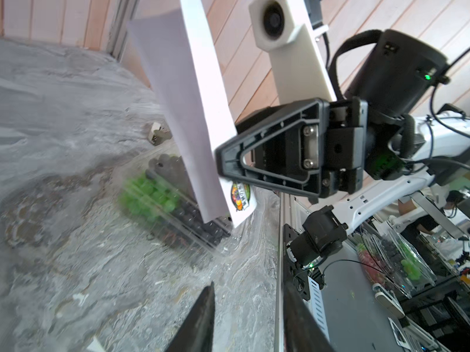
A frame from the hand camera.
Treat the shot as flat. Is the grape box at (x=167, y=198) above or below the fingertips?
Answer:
Above.
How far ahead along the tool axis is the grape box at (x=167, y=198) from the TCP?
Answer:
0.191 m forward.
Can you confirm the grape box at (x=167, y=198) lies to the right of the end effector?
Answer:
No.
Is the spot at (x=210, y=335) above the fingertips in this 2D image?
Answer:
No.
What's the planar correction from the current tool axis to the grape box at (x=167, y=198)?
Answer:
0.121 m left, 0.070 m down.
